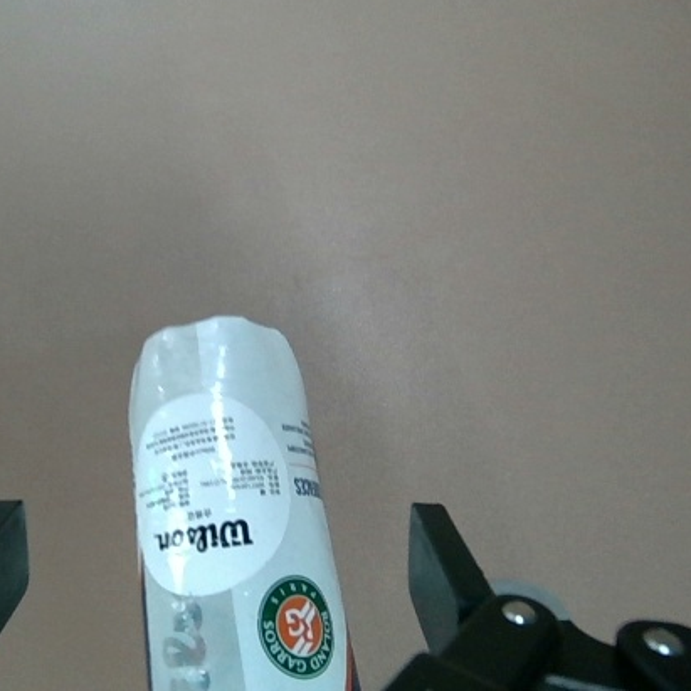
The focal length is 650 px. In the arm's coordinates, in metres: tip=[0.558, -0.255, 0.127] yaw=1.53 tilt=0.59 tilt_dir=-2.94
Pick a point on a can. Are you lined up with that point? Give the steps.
Can: pixel (229, 515)
Going straight down, the gripper lands at: (253, 560)
Offset right in the image ≈ -0.008 m
Offset up in the image ≈ 0.014 m
Image right, in the arm's axes = (cos(yaw), sin(yaw)) = (cos(1.53), sin(1.53)) = (0.041, 0.999)
Image up, in the arm's axes = (-sin(yaw), cos(yaw)) = (-0.999, 0.041)
Move = offset right × image right + offset up × image up = -0.008 × (0.041, 0.999) + 0.014 × (-0.999, 0.041) = (-0.014, -0.007) m
Target = tip + move = (0.558, -0.255) + (-0.014, -0.007) = (0.544, -0.262) m
Length of the move = √((-0.014)² + (-0.007)²) = 0.016 m
Lined up (within 0.02 m)? 0.016 < 0.02, so yes
